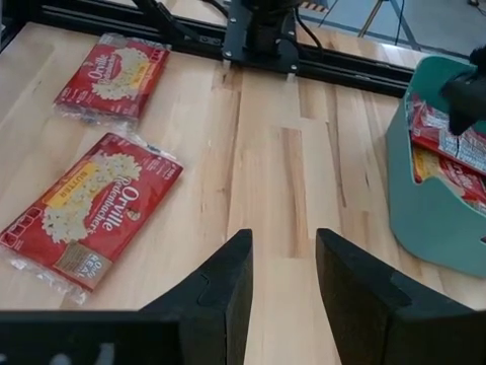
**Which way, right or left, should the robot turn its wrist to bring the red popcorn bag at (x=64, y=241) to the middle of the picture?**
left

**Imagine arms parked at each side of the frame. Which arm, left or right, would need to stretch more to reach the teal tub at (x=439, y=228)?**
left

